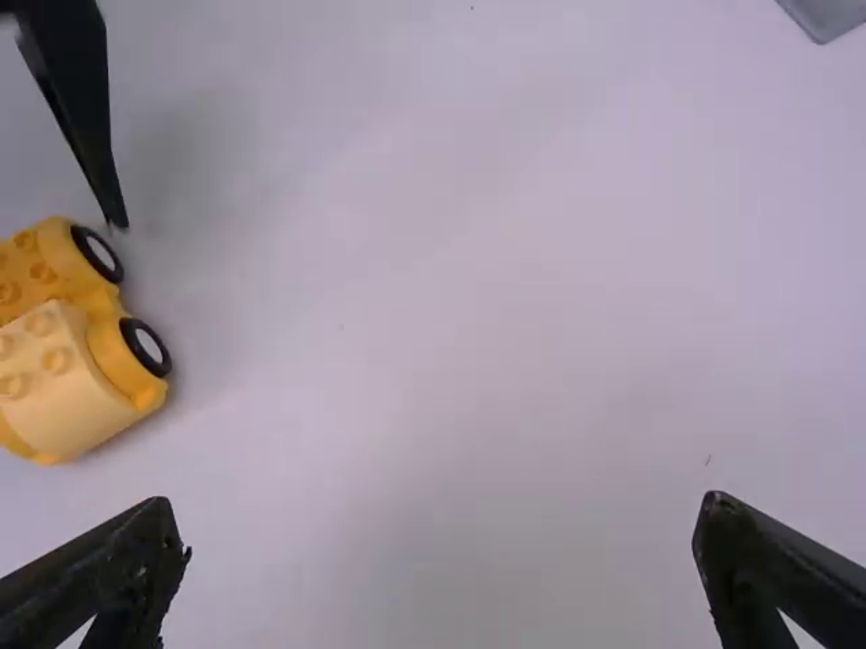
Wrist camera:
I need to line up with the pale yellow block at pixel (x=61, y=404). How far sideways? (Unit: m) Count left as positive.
+0.132
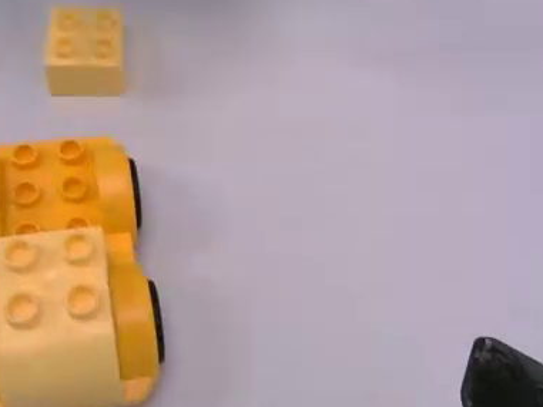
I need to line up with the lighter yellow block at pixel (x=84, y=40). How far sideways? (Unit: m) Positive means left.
+0.046
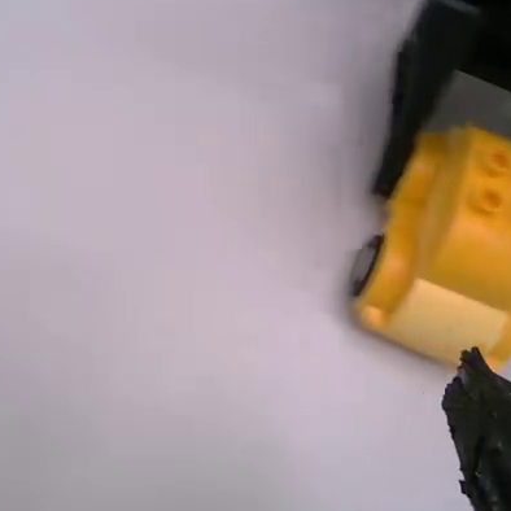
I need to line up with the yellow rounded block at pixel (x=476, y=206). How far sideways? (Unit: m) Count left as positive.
-0.101
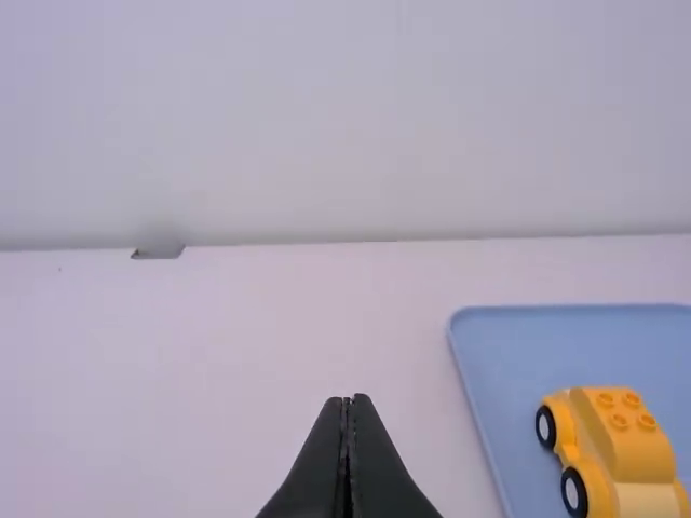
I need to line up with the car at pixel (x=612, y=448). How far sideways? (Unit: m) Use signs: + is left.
-0.151
